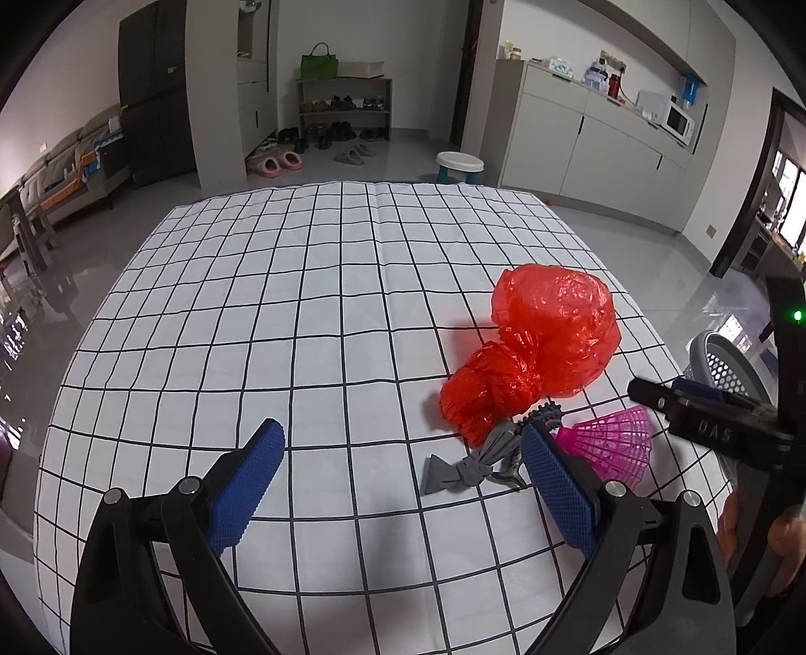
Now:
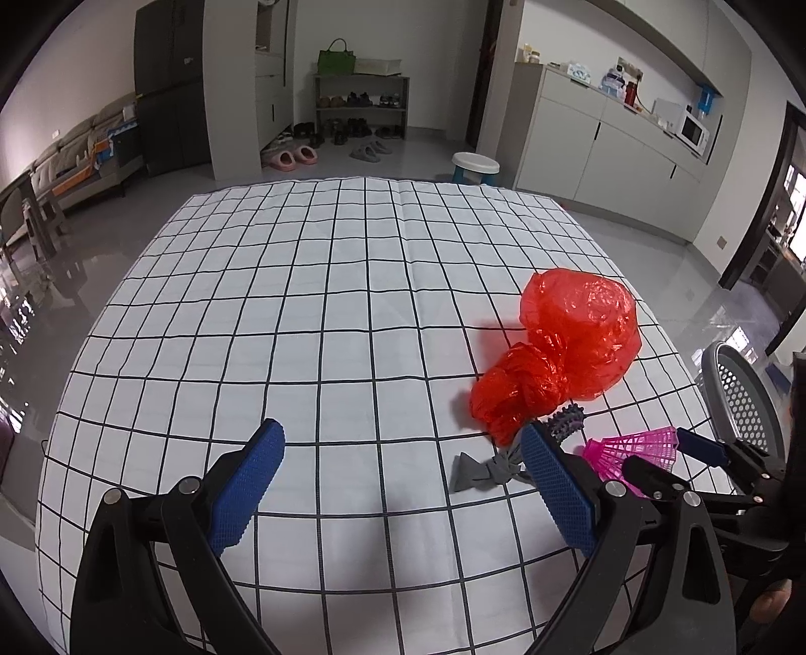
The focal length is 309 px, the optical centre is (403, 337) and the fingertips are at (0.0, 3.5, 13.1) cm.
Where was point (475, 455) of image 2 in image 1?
[446, 457]
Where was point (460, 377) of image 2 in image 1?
[431, 378]
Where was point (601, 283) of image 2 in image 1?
[573, 277]
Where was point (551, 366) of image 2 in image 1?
[522, 364]
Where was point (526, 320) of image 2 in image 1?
[497, 318]
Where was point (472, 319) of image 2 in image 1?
[444, 319]
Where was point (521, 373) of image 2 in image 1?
[490, 373]
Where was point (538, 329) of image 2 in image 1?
[507, 327]
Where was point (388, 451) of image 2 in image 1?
[358, 455]
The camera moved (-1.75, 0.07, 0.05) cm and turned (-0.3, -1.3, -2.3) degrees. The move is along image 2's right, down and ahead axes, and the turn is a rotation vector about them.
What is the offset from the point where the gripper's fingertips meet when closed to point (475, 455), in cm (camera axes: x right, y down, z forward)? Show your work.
Same point in image 1: (446, 457)
Lens distortion: too large to triangulate
Estimated depth ≈ 18.7 cm
Right of the camera ≈ 4.7 cm
Down from the camera ≈ 7.7 cm
From the fingertips = (right, down, depth) - fingertips = (4.7, 7.7, 18.7) - (0.0, 3.5, 13.1) = (4.7, 4.2, 5.6) cm
Between the fingers? no
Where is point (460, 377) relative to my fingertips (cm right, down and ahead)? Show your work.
Same point in image 1: (431, 378)
Lens distortion: small
Without the rotation = (431, 378) rotated by (0.3, 1.3, 2.3) degrees = (436, 378)
Disparity in x = 436 - 460 = -24 px
Pixels from centre = 436 - 403 = 33 px
Depth = (focal length * move right - pixels from centre * move ahead) / disparity = (309 * (-1.75) - 33 * 0.05) / (-24) = (-540.75 - 1.65) / (-24) = -542.4 / (-24) = 22.6 cm
Right of the camera = (x - centre x) * depth / focal length = (460 - 403) * 22.6 / 309 = 4.2 cm
Down from the camera = (y - centre y) * depth / focal length = (377 - 337) * 22.6 / 309 = 2.9 cm
From the fingertips = (right, down, depth) - fingertips = (4.2, 2.9, 22.6) - (0.0, 3.5, 13.1) = (4.2, -0.6, 9.5) cm
Between the fingers? no
